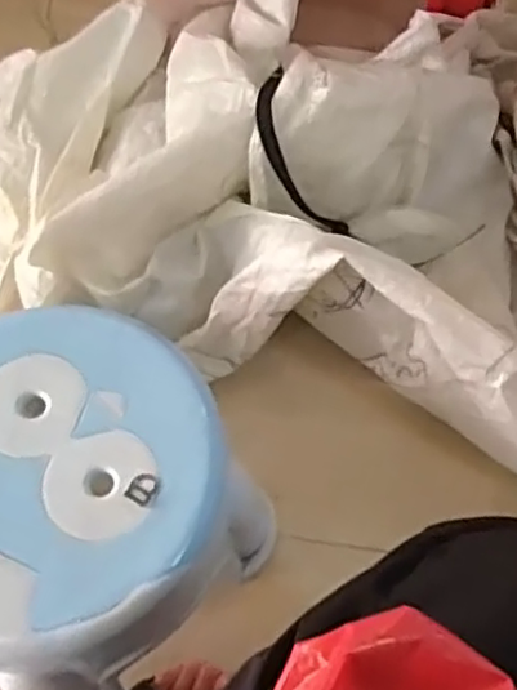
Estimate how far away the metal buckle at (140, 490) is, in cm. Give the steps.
Opposite edges: (153, 474), (134, 503)
Physical size ≈ 2.3 cm
Size in pixels = √((153 - 134)² + (503 - 474)²) = 35 px
Focal length ≈ 820 px
Distance from the camera = focal length × physical size / size in pixels = 820 × 2.3 / 35 = 53.9 cm
